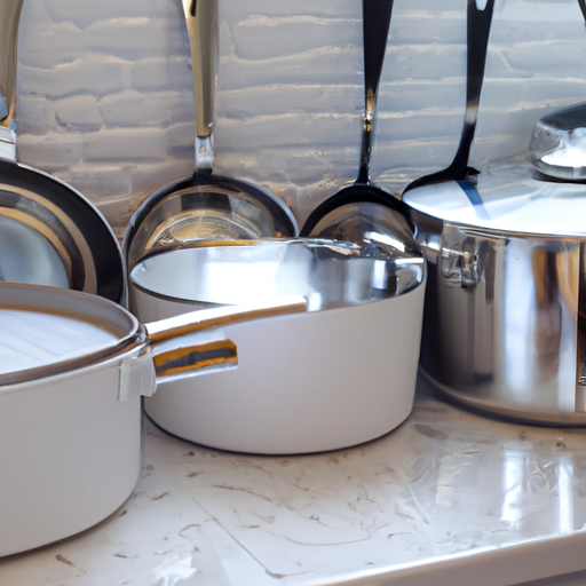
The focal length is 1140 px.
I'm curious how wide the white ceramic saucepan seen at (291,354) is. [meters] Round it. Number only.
0.20
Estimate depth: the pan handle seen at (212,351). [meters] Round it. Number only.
0.67
